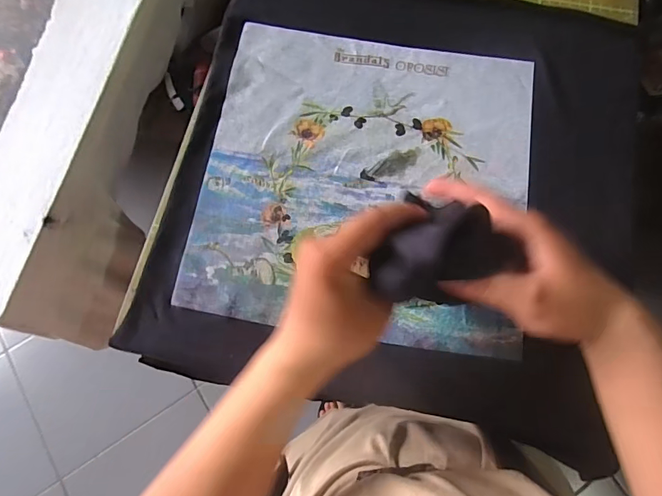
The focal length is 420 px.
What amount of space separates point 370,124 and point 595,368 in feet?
0.86

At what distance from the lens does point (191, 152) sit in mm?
387

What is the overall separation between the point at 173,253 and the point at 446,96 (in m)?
0.28

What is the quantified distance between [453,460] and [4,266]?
1.282 feet

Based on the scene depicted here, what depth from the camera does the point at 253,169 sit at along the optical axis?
378 millimetres

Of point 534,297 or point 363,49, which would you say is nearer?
point 534,297

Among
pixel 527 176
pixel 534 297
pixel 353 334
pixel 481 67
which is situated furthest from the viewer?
pixel 481 67

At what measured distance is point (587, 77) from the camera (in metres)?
0.37

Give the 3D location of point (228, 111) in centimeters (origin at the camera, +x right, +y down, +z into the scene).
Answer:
(-9.2, -12.6, 39.7)

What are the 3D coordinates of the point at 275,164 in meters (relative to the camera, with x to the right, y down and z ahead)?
(-0.047, -0.075, 0.377)

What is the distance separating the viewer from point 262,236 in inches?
14.24

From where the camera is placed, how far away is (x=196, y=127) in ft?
1.29

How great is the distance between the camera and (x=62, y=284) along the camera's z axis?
1.321ft

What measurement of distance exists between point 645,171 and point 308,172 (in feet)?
5.39

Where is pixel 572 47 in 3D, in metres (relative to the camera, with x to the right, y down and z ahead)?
(0.233, -0.195, 0.376)

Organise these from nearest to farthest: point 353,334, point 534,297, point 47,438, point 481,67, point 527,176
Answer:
point 534,297 → point 353,334 → point 527,176 → point 481,67 → point 47,438

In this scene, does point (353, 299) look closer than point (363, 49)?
Yes

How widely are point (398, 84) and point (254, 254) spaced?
205 mm

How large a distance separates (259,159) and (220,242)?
0.08m

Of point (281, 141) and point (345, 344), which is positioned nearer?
point (345, 344)

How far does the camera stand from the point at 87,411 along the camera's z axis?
52.68 inches

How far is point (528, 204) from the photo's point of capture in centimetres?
34.1

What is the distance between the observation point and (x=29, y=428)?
1.30 metres
